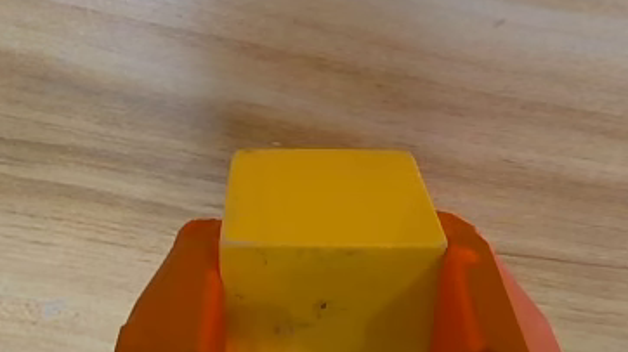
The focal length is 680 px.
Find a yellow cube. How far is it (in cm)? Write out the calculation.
Pixel: (332, 233)
Endpoints: (222, 277), (438, 277)
Size in pixels = 438 - 222 = 216 px
Physical size ~ 3.9 cm
Depth = focal length * physical size / size in pixels = 680 * 3.9 / 216 = 12.3 cm
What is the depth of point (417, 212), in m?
0.129
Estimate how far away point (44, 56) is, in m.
0.153
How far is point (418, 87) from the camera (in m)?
0.158
